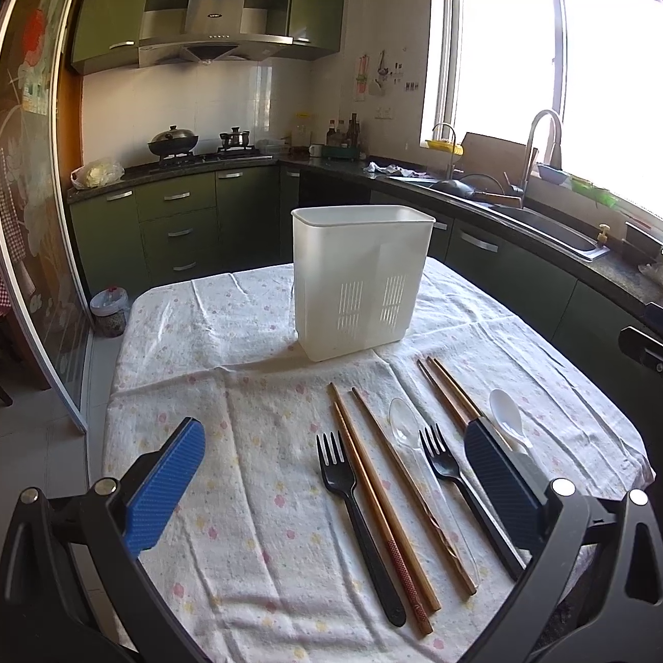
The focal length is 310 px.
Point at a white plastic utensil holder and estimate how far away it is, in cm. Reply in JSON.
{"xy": [361, 279], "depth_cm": 31.0}
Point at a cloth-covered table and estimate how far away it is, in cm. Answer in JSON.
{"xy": [235, 326], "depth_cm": 40.0}
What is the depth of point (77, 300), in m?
1.267
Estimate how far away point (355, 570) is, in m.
0.175
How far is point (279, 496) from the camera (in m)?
0.222
